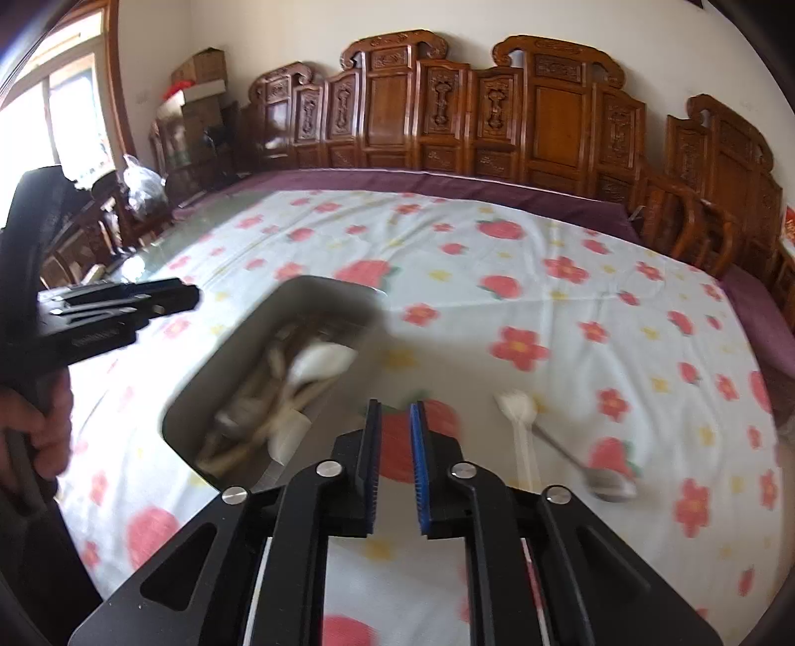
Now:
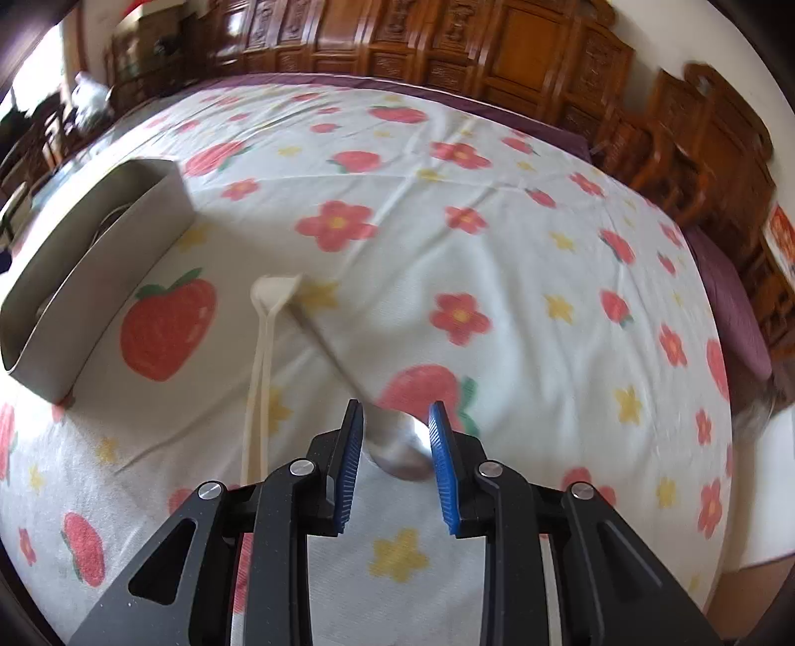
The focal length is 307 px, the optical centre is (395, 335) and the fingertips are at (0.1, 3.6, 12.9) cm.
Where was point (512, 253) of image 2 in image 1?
[626, 352]
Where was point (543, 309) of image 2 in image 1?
[652, 387]
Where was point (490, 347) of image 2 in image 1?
[632, 419]
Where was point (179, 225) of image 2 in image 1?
[385, 349]
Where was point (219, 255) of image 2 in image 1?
[439, 378]
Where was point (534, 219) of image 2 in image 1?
[630, 320]
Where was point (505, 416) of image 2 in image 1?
[649, 458]
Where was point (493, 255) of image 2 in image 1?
[617, 356]
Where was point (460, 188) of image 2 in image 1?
[580, 303]
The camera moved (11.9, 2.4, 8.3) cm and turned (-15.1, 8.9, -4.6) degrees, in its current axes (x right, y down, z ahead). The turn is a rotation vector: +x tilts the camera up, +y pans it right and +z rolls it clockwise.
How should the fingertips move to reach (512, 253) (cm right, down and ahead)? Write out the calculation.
In image 1: (626, 352)
Lens distortion: too large to triangulate
Depth ≈ 21.1 cm
Right of the camera ≈ 8.7 cm
Down from the camera ≈ -6.1 cm
From the fingertips = (right, down, depth) − fingertips = (8.7, -6.1, 21.1) − (0.1, 3.6, 12.9) = (8.6, -9.7, 8.2) cm
If I closed now, would that point be between the fingertips? no
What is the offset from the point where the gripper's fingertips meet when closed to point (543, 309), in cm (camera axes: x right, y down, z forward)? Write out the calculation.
In image 1: (652, 387)
Lens distortion: too large to triangulate
Depth ≈ 18.7 cm
Right of the camera ≈ 9.8 cm
Down from the camera ≈ -1.7 cm
From the fingertips = (right, down, depth) − fingertips = (9.8, -1.7, 18.7) − (0.1, 3.6, 12.9) = (9.7, -5.3, 5.8) cm
If I closed now, would that point be between the fingertips? no
